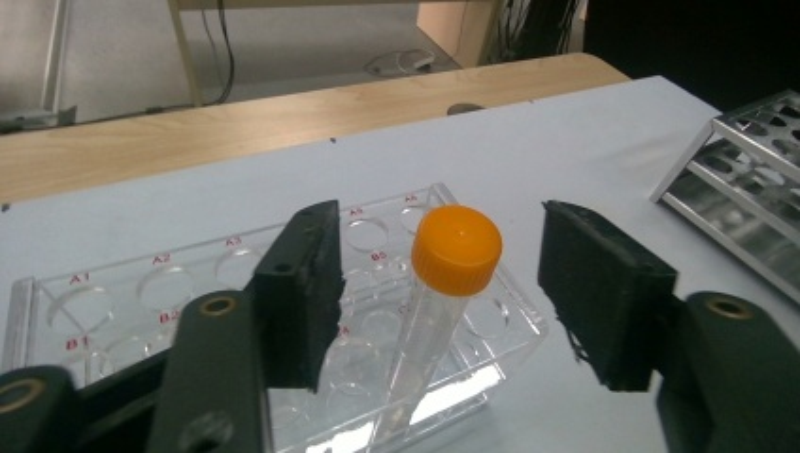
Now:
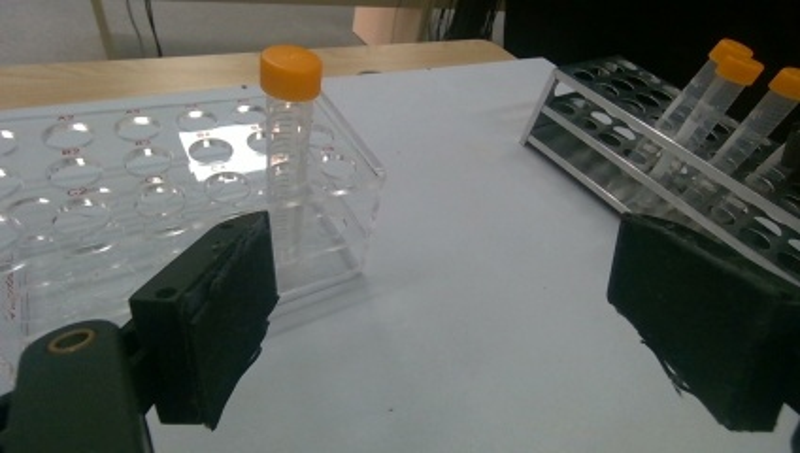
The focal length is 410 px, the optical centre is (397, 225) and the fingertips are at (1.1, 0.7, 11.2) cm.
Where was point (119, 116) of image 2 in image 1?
[219, 249]
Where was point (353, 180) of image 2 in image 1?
[507, 340]
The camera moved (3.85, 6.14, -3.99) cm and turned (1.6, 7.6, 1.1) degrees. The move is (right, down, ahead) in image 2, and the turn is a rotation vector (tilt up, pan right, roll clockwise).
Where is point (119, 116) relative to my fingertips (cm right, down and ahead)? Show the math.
Same point in image 1: (219, 249)
Lens distortion: small
Corrected for the turn = (219, 249) rotated by (-1.6, -7.6, -1.1) degrees = (150, 267)
Disparity in y = 267 - 116 = 151 px
Pixels from centre = 267 - 225 = 42 px
Depth = (focal length * move down - pixels from centre * move ahead) / disparity = (410 * 6.14 - 42 * (-3.99)) / 151 = (2517.4 - (-167.58)) / 151 = 2684.98 / 151 = 17.8 cm
Right of the camera = (x - centre x) * depth / focal length = (119 - 397) * 17.8 / 410 = -12.1 cm
Down from the camera = (y - centre y) * depth / focal length = (116 - 225) * 17.8 / 410 = -4.7 cm
Offset = (right, down, depth) - fingertips = (-12.1, -4.7, 17.8) - (1.1, 0.7, 11.2) = (-13.2, -5.4, 6.6) cm
If I closed now, would that point be between the fingertips? no
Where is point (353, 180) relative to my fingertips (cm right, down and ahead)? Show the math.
Same point in image 1: (507, 340)
Lens distortion: small
Corrected for the turn = (507, 340) rotated by (-1.6, -7.6, -1.1) degrees = (453, 348)
Disparity in y = 348 - 180 = 168 px
Pixels from centre = 348 - 225 = 123 px
Depth = (focal length * move down - pixels from centre * move ahead) / disparity = (410 * 6.14 - 123 * (-3.99)) / 168 = (2517.4 - (-490.77)) / 168 = 3008.17 / 168 = 17.9 cm
Right of the camera = (x - centre x) * depth / focal length = (353 - 397) * 17.9 / 410 = -1.9 cm
Down from the camera = (y - centre y) * depth / focal length = (180 - 225) * 17.9 / 410 = -2.0 cm
Offset = (right, down, depth) - fingertips = (-1.9, -2.0, 17.9) - (1.1, 0.7, 11.2) = (-3.0, -2.7, 6.7) cm
If I closed now, would that point be between the fingertips? no
